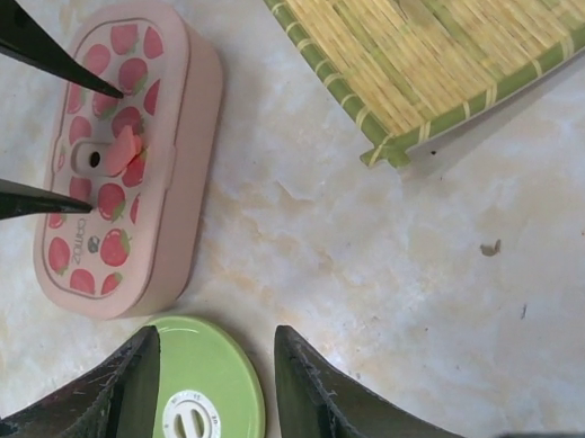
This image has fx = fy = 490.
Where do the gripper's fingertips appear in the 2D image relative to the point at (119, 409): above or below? above
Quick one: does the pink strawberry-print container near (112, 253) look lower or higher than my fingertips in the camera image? higher
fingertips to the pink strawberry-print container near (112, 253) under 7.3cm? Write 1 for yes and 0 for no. 0
